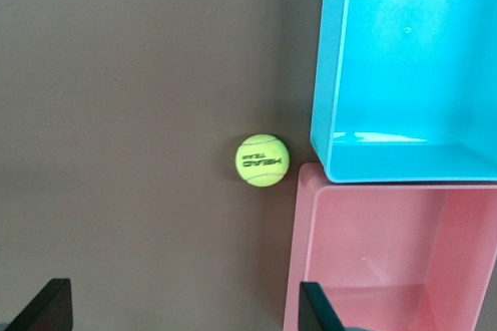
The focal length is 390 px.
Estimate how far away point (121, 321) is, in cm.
60.3
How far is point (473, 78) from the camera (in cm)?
50.9
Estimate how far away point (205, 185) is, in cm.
53.7
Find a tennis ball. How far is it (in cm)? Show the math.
Position in the image: (262, 154)
Opposite edges: (235, 160), (289, 160)
Span in the image = 289 - 235 = 54 px
Actual span ≈ 7.0 cm
Depth = focal length * actual span / span in the image = 390 * 7.0 / 54 = 50.6 cm
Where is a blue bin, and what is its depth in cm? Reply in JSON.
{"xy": [424, 92], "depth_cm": 51.3}
